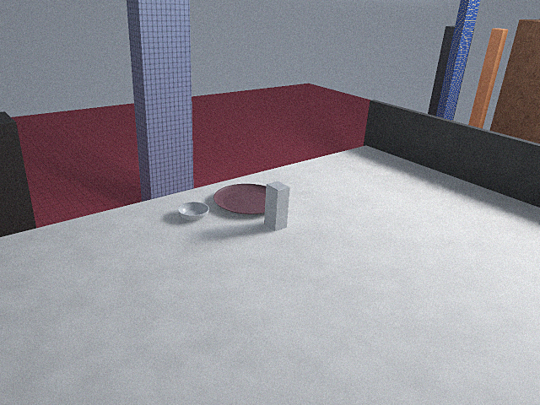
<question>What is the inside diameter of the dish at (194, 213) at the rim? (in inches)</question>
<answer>2.5 inches</answer>
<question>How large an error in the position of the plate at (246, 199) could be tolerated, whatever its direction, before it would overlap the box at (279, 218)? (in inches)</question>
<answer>0.9 inches</answer>
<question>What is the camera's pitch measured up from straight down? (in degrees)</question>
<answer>64 degrees</answer>
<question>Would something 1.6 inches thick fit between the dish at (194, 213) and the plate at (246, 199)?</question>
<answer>no</answer>
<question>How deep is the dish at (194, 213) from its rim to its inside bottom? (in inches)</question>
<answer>0.6 inches</answer>
